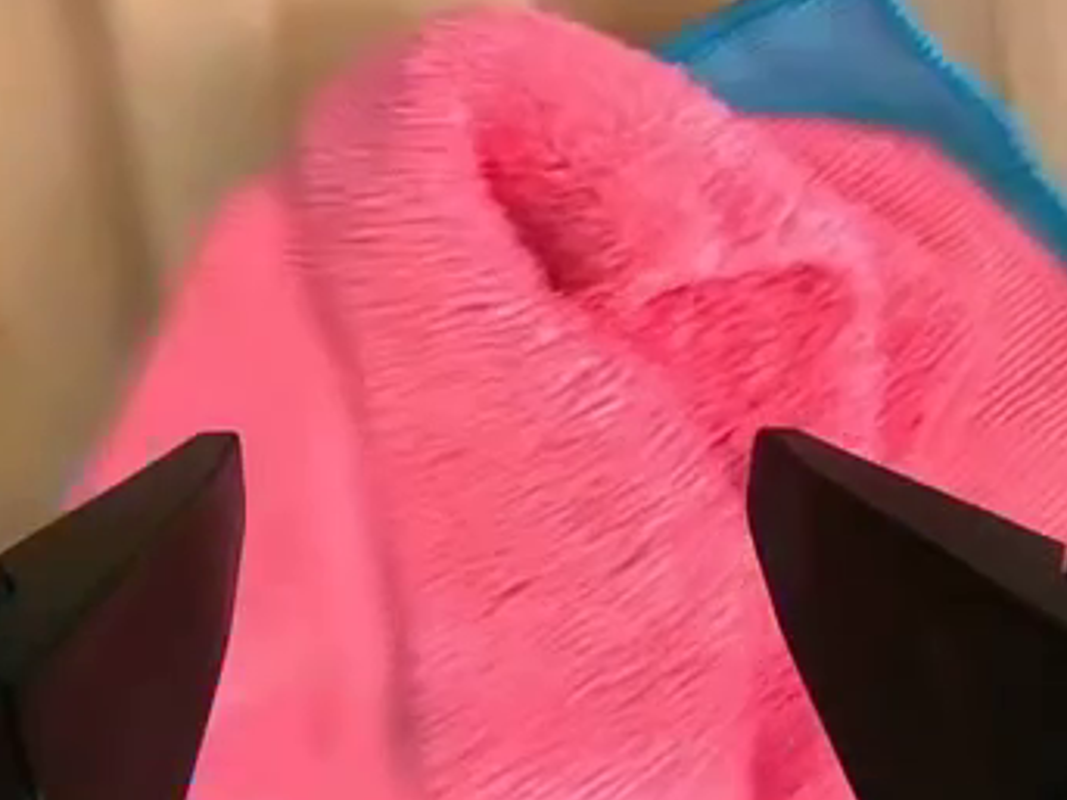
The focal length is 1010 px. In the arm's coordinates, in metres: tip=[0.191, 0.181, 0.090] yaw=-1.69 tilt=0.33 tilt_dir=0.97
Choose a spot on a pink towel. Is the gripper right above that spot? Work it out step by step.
Pink towel: pixel (645, 365)
Going straight down, the gripper lands at: (569, 367)
Offset right in the image: about 0.010 m
Offset up in the image: about -0.001 m
Image right, in the arm's axes = (cos(yaw), sin(yaw)) = (cos(-1.69), sin(-1.69)) = (-0.119, -0.993)
Image up, in the arm's axes = (-sin(yaw), cos(yaw)) = (0.993, -0.119)
Move = offset right * image right + offset up * image up = 0.010 * (-0.119, -0.993) + (-0.001) * (0.993, -0.119) = (-0.002, -0.010) m
New position = tip + move = (0.191, 0.181) + (-0.002, -0.010) = (0.189, 0.171) m
Length of the move = sqrt((-0.002)^2 + (-0.010)^2) = 0.010 m
Lined up (within 0.02 m)? 0.010 < 0.02, so yes
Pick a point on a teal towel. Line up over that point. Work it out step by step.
Teal towel: pixel (863, 1)
Going straight down, the gripper lands at: (569, 367)
Offset right in the image: about 0.042 m
Offset up in the image: about 0.055 m
Image right, in the arm's axes = (cos(yaw), sin(yaw)) = (cos(-1.69), sin(-1.69)) = (-0.119, -0.993)
Image up, in the arm's axes = (-sin(yaw), cos(yaw)) = (0.993, -0.119)
Move = offset right * image right + offset up * image up = 0.042 * (-0.119, -0.993) + 0.055 * (0.993, -0.119) = (0.050, -0.048) m
New position = tip + move = (0.191, 0.181) + (0.050, -0.048) = (0.241, 0.133) m
Length of the move = sqrt(0.050^2 + (-0.048)^2) = 0.069 m
Lined up already (within 0.02 m)? 0.069 >= 0.02, so no
